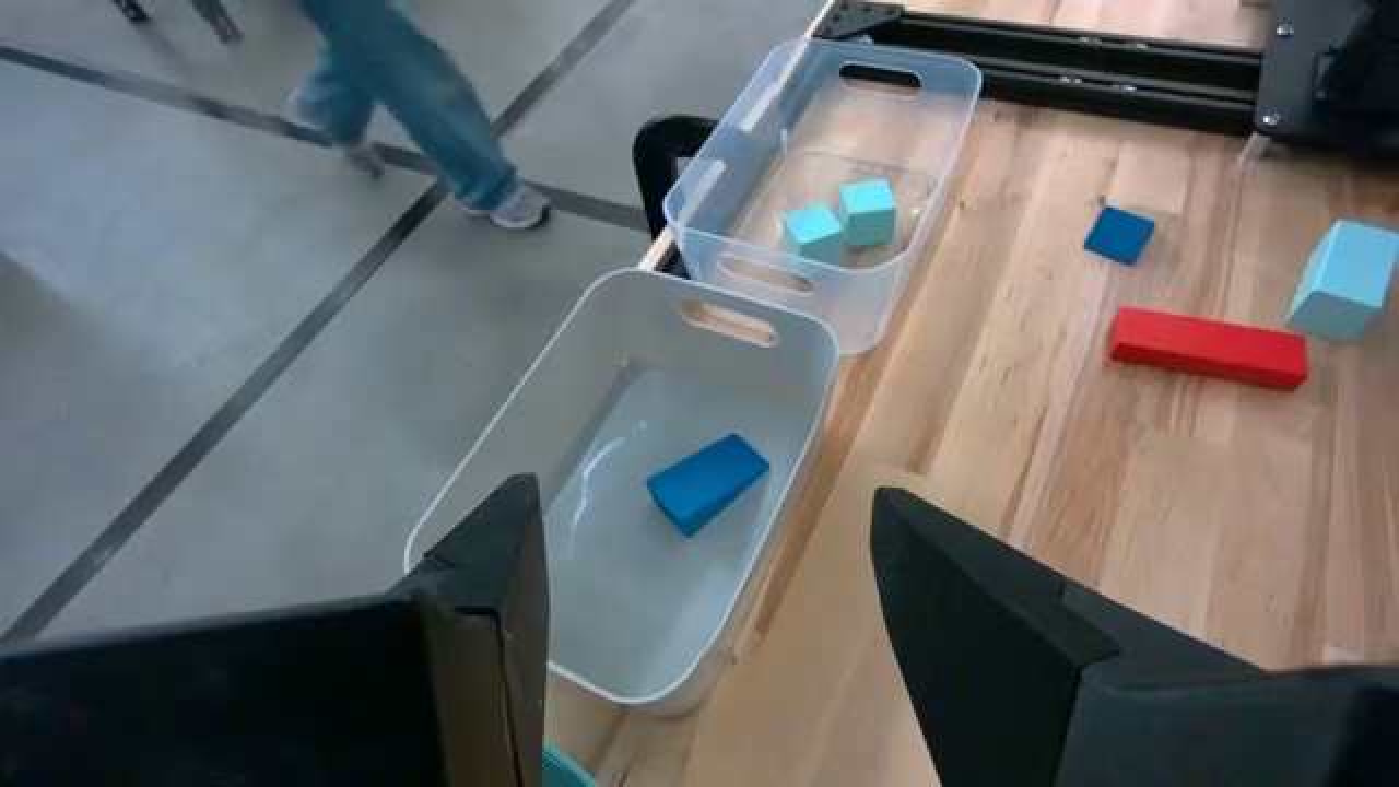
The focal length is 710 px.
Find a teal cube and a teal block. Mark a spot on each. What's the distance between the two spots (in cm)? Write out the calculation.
Teal cube: pixel (1338, 302), depth ~ 36.6 cm
Teal block: pixel (814, 230), depth ~ 44.5 cm
Offset in the image plane ~ 26.9 cm
Depth offset = 44.5 - 36.6 = 7.9 cm
Total distance = sqrt(offset in the image plane**2 + depth offset**2) = sqrt(26.9**2 + 7.9**2) = 28.0 cm
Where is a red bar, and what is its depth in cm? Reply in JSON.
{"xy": [1192, 346], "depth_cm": 37.8}
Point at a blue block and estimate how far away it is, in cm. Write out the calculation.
Position in the image: (707, 479)
Opposite edges: (690, 457), (728, 502)
Span in the image = sqrt((728 - 690)**2 + (502 - 457)**2) = 59 px
Physical span ~ 3.1 cm
Depth = focal length * physical span / span in the image = 710 * 3.1 / 59 = 37.3 cm
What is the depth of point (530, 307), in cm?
165.5
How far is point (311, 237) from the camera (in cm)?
192.3
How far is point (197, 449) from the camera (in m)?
1.555
